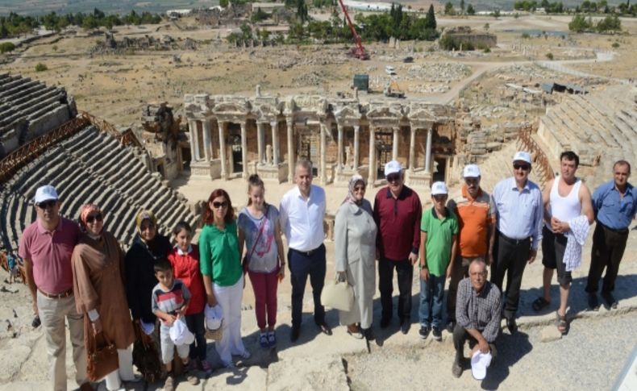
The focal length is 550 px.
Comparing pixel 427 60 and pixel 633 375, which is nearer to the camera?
pixel 633 375

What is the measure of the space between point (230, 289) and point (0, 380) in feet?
12.2

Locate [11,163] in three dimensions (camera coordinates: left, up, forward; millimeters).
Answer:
(11095, 1166, 19812)

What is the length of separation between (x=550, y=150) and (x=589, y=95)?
8.48 m

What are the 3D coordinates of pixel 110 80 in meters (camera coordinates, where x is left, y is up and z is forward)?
(24.09, 13.38, 63.56)

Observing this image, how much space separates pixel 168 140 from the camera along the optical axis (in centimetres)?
3095

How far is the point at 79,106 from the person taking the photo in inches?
1996

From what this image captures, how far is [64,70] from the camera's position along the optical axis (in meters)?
70.2

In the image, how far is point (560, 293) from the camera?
9164 millimetres

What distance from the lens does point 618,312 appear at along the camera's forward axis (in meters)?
8.94

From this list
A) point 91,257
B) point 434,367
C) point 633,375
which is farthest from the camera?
point 434,367

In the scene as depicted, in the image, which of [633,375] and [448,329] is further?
[448,329]

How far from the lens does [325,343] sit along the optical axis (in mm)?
8461

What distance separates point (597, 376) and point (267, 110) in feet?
78.6

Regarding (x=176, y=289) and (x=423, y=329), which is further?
(x=423, y=329)

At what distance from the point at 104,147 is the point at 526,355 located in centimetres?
2200

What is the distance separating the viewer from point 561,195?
822cm

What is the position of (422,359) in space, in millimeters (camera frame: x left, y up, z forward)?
(-1564, -2463, 8203)

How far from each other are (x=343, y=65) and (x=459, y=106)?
4058cm

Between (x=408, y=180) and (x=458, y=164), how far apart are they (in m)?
2.75

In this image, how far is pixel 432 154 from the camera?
29.8m

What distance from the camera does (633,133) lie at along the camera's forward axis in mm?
20484

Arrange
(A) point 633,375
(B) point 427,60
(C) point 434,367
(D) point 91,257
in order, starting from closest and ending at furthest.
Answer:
(A) point 633,375
(D) point 91,257
(C) point 434,367
(B) point 427,60
